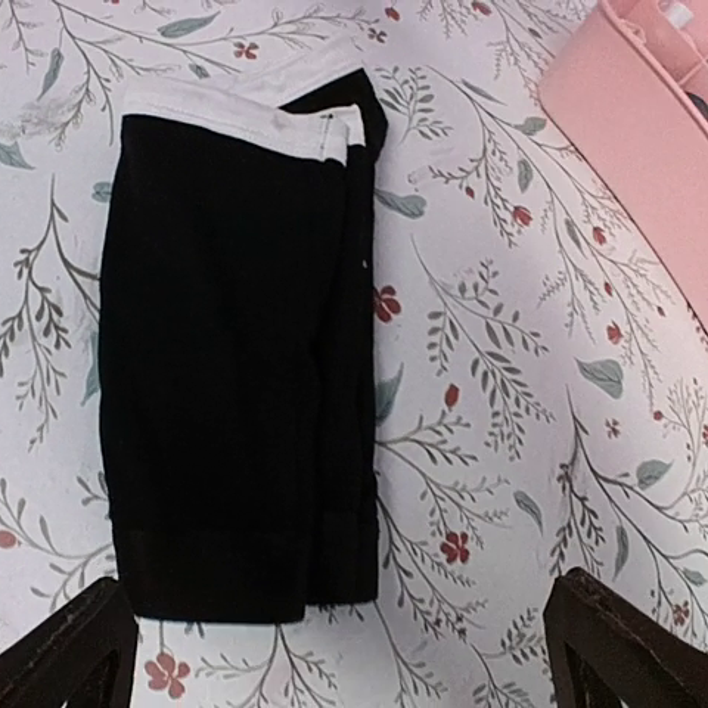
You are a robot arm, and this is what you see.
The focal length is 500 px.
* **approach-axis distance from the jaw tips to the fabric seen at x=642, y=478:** 107 mm.
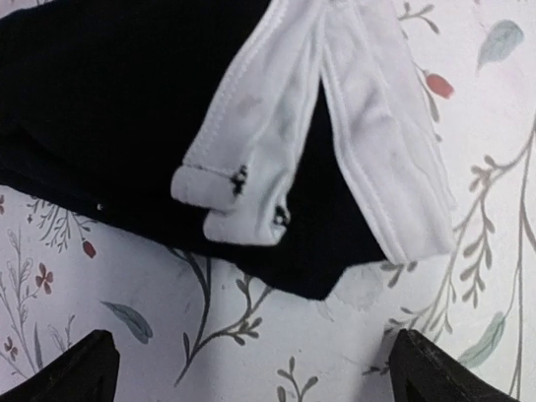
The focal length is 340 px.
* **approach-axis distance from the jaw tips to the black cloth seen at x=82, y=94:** 41 mm.
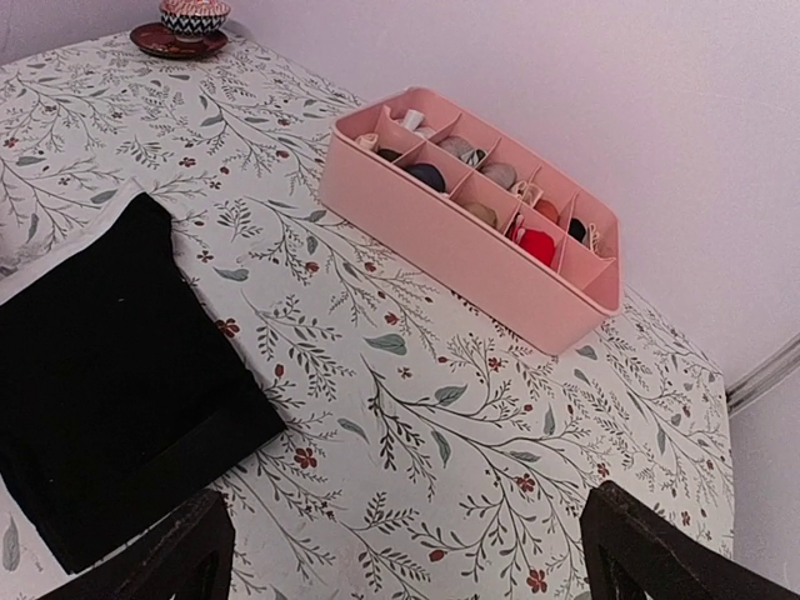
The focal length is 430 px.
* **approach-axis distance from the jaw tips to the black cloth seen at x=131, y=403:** 96 mm.
